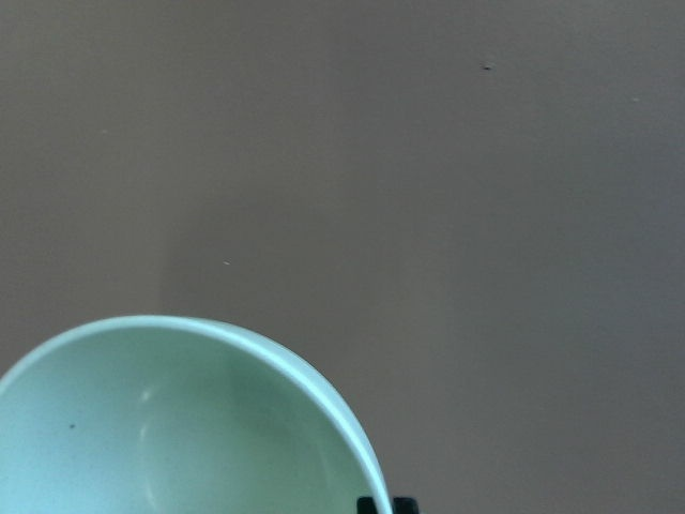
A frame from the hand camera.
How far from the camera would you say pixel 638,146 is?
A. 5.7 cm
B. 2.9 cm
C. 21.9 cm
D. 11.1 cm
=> C
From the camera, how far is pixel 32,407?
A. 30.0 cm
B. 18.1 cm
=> B
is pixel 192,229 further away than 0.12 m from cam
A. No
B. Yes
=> B
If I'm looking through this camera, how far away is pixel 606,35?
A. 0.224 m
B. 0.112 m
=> A
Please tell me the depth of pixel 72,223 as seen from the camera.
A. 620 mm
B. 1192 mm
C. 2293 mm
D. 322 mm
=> D
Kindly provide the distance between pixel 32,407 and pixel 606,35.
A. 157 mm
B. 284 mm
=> B
